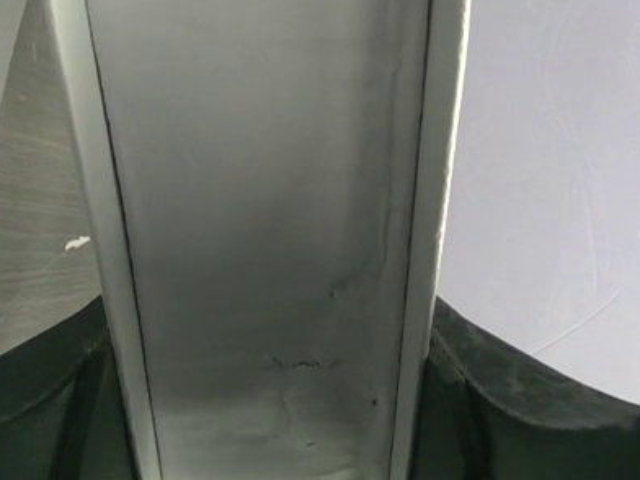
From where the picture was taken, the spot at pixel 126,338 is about 9cm away.
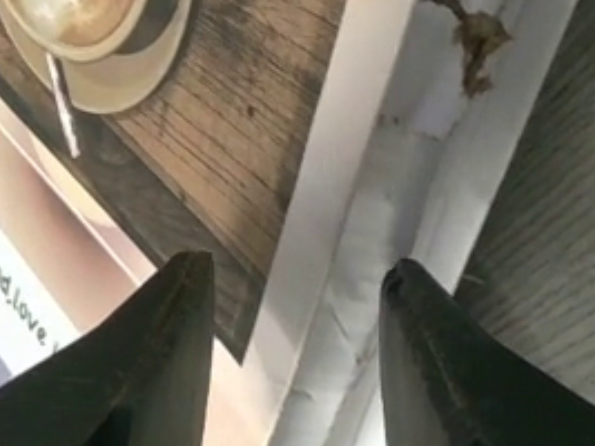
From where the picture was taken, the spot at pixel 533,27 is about 13cm away.
